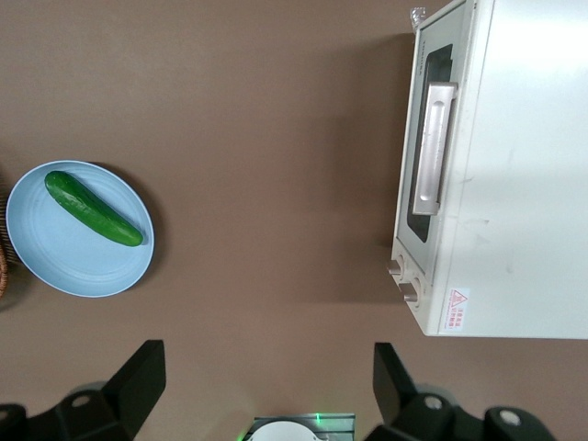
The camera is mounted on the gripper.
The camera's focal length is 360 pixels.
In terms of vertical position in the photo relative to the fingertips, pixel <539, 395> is further down.
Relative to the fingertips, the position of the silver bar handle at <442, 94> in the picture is higher.
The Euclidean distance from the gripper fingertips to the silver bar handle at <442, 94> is 30 centimetres.
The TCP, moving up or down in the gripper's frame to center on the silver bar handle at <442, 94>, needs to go 15 centimetres up.
